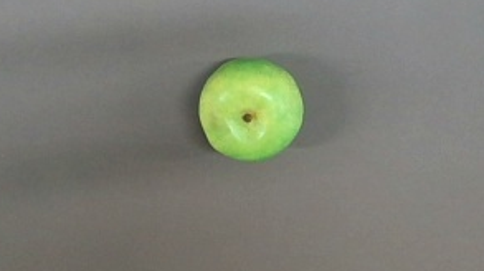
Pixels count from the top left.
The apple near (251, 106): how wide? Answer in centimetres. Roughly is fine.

I'd put it at 8 cm.

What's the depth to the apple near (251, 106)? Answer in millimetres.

484 mm or so.

